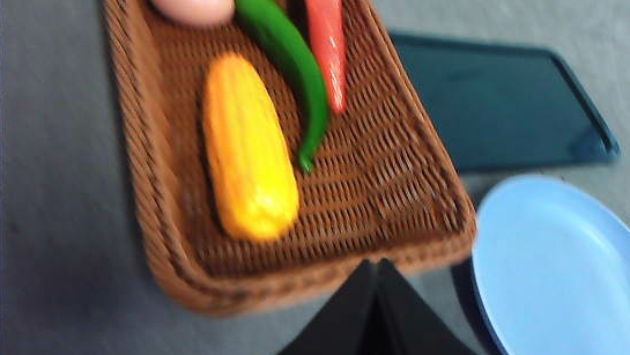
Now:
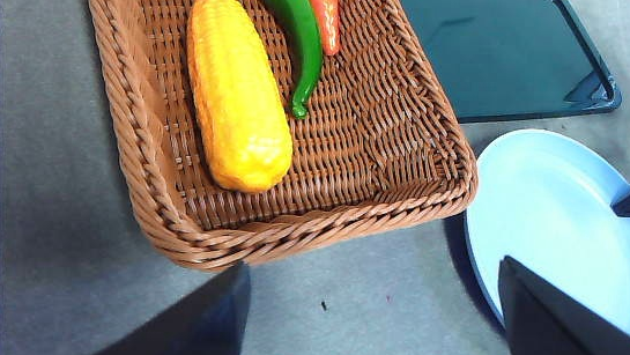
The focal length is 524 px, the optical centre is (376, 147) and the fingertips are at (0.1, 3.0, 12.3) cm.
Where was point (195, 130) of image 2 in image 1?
[207, 183]
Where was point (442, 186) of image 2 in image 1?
[442, 236]
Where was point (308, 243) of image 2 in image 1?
[311, 291]
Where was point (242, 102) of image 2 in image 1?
[252, 159]
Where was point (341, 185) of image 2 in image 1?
[345, 235]
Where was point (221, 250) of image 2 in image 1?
[228, 297]
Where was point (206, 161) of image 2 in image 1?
[216, 212]
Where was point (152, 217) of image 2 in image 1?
[164, 265]
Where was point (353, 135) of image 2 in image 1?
[357, 187]
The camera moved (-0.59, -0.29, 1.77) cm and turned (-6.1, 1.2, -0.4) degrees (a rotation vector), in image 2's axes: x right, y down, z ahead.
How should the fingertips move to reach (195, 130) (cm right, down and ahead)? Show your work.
In image 1: (207, 183)
Lens distortion: small
With the camera's turn undone = (207, 183) rotated by (6.1, -1.2, 0.4) degrees = (195, 126)
Shift in y = 126 - 130 = -4 px, too small to triangulate
Depth by eye ≈ 32.4 cm
Right of the camera = (x - centre x) × depth / focal length = (195 - 376) × 32.4 / 524 = -11.2 cm
Down from the camera = (y - centre y) × depth / focal length = (130 - 147) × 32.4 / 524 = -1.1 cm
Offset = (right, down, depth) - fingertips = (-11.2, -1.1, 32.4) - (0.1, 3.0, 12.3) = (-11.3, -4.1, 20.1) cm
Would the fingertips close on that exact spot? no
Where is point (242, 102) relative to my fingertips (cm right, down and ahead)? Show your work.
In image 1: (252, 159)
Lens distortion: small
With the camera's turn undone = (252, 159) rotated by (6.1, -1.2, 0.4) degrees = (240, 102)
Shift in x = 240 - 242 = -2 px, too small to triangulate
Depth by eye ≈ 28.6 cm
Right of the camera = (x - centre x) × depth / focal length = (242 - 376) × 28.6 / 524 = -7.3 cm
Down from the camera = (y - centre y) × depth / focal length = (102 - 147) × 28.6 / 524 = -2.5 cm
Offset = (right, down, depth) - fingertips = (-7.3, -2.5, 28.6) - (0.1, 3.0, 12.3) = (-7.4, -5.5, 16.3) cm
Would the fingertips close on that exact spot? no
